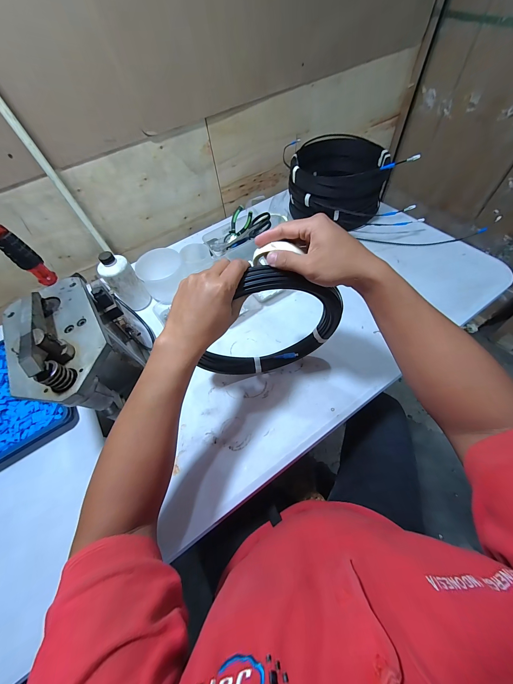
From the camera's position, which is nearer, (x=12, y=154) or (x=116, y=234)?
(x=12, y=154)

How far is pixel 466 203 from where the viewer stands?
107.3 cm

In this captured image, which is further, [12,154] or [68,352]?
[12,154]

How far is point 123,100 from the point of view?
23.53 inches

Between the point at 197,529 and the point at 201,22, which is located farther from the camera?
the point at 201,22

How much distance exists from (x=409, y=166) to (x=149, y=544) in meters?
1.672

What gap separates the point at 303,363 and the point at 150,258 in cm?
48.2

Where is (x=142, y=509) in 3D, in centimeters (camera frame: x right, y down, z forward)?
(-12.9, 18.9, 27.1)

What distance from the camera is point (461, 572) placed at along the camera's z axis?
0.640ft

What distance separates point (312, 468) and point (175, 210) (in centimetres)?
114.0

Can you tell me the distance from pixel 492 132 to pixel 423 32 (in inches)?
18.12

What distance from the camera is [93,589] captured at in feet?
0.683

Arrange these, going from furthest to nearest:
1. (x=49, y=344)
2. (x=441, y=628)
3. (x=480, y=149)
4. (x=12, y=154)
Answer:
(x=480, y=149)
(x=12, y=154)
(x=49, y=344)
(x=441, y=628)

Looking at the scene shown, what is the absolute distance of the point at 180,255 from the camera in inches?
26.35

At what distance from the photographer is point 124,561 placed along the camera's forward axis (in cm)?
23.1

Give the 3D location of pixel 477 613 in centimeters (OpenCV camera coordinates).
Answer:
(15.2, 18.7, 16.6)

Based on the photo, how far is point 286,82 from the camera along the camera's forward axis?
78.0cm

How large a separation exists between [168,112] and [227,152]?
22.1cm

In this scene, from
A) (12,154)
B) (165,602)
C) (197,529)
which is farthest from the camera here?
(12,154)

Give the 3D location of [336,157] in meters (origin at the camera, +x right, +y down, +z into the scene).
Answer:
(0.261, -0.602, 0.788)

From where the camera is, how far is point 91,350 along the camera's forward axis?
0.350 metres

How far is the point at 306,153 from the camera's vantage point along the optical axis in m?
0.821

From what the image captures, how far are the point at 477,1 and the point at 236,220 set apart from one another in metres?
1.070
